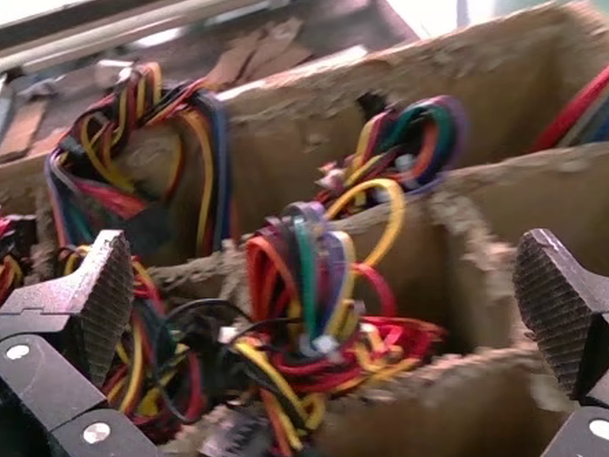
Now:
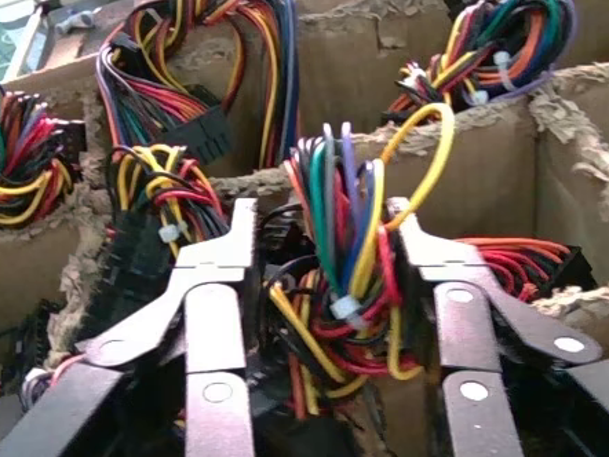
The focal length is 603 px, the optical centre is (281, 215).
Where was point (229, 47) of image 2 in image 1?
[169, 145]
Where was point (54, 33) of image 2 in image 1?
[17, 100]
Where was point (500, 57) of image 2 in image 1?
[404, 159]
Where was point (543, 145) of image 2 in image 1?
[445, 234]
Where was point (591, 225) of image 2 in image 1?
[481, 307]
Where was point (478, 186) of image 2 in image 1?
[390, 272]
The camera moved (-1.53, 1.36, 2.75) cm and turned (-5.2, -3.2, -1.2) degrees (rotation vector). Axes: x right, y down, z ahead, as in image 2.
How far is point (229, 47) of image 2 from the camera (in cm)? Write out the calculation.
In image 1: (169, 145)
Lens distortion: small
With the camera's turn undone = (169, 145) rotated by (5.2, 3.2, 1.2) degrees = (204, 88)
Shift in y = 88 - 47 = 41 px
Pixels from centre = 88 - 215 = -127 px
Depth = (focal length * move down - pixels from centre * move ahead) / shift = (603 * 1.36 - (-127) * 2.75) / 41 = (820.08 - (-349.25)) / 41 = 1169.33 / 41 = 28.5 cm
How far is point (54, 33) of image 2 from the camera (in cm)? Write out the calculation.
In image 1: (17, 100)
Lens distortion: small
With the camera's turn undone = (17, 100) rotated by (5.2, 3.2, 1.2) degrees = (54, 40)
Shift in y = 40 - 33 = 7 px, too small to triangulate
Estimated depth ~ 160.2 cm
